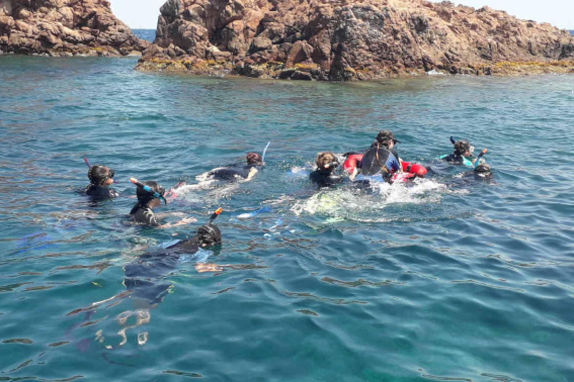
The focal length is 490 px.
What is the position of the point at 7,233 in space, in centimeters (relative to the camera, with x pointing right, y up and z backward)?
(-451, -68, -789)

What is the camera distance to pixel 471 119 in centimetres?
1990

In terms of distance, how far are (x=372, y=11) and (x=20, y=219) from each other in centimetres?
2992

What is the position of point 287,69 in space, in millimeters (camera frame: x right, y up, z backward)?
(16, 8096, -32626)

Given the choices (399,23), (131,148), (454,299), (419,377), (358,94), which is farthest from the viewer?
(399,23)

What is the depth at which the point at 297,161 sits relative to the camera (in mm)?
13228

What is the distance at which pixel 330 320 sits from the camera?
560 cm

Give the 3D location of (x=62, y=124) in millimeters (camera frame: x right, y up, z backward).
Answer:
(-8221, 2450, -17880)

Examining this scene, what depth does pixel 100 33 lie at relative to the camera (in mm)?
54987

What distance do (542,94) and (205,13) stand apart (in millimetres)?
25709

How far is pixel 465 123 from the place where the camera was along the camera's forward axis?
1918 cm

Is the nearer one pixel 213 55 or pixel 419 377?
pixel 419 377

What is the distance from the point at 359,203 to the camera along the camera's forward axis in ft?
31.8

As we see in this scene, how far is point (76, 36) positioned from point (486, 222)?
53.7 metres

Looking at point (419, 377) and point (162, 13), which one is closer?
point (419, 377)

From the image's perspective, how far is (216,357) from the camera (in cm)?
485

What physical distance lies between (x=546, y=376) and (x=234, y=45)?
36.3 m

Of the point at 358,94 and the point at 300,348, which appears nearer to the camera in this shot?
the point at 300,348

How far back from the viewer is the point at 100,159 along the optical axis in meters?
13.4

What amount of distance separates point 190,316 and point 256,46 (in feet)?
106

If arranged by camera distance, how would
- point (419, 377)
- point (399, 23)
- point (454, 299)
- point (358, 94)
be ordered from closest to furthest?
point (419, 377)
point (454, 299)
point (358, 94)
point (399, 23)

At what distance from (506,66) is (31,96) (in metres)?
33.1

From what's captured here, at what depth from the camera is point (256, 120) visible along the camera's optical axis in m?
19.3
